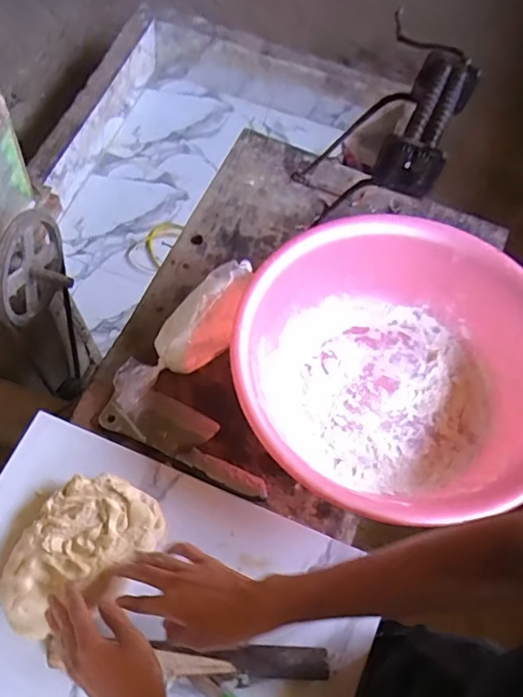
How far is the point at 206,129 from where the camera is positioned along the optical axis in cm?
225.1

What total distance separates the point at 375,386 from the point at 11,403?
641 millimetres

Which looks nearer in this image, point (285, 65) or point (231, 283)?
point (231, 283)

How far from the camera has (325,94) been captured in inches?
86.53

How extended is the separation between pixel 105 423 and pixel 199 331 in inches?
6.84

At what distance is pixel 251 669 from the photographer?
52.6cm

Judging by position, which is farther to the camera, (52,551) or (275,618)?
(52,551)

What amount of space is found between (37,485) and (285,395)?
0.35 metres

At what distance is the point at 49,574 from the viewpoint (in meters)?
0.55

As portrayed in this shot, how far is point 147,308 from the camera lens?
80.7 centimetres

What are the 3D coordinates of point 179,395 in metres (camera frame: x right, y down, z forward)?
(-0.115, 0.069, 0.737)

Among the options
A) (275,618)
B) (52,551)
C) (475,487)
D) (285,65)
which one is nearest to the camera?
(275,618)

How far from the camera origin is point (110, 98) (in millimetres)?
2098

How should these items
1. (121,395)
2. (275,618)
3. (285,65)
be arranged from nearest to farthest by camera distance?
(275,618), (121,395), (285,65)

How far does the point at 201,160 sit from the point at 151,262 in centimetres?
53.1

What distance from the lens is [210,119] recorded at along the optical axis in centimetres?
229.2

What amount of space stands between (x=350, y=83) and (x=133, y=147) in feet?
2.65

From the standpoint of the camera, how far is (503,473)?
639 mm

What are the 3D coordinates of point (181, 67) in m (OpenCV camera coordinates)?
(-0.326, -1.058, 2.333)

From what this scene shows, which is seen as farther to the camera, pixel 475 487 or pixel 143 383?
pixel 143 383

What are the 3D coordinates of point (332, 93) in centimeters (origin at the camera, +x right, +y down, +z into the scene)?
(24.3, -88.7, 218.6)

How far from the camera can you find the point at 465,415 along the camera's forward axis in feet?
2.52

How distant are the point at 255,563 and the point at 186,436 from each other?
191 mm
